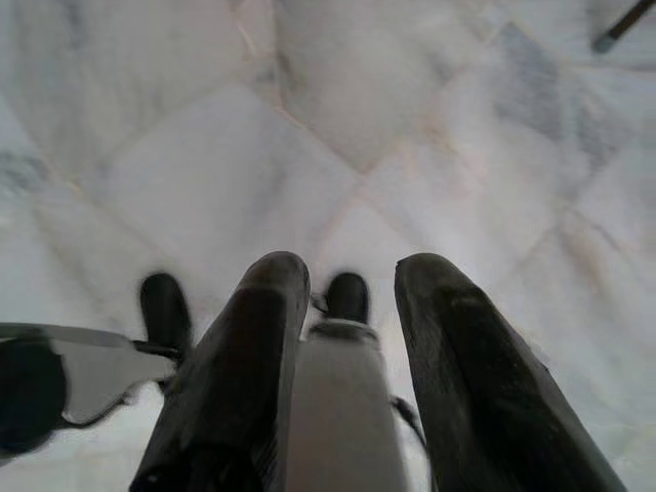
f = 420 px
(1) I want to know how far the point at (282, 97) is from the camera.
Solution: 63.7 cm
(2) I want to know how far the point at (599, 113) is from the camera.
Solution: 63.8 cm
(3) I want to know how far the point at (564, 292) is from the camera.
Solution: 64.6 cm
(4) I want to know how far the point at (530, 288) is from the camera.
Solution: 64.5 cm
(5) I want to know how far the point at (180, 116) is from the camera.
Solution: 63.7 cm
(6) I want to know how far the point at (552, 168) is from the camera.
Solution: 64.0 cm
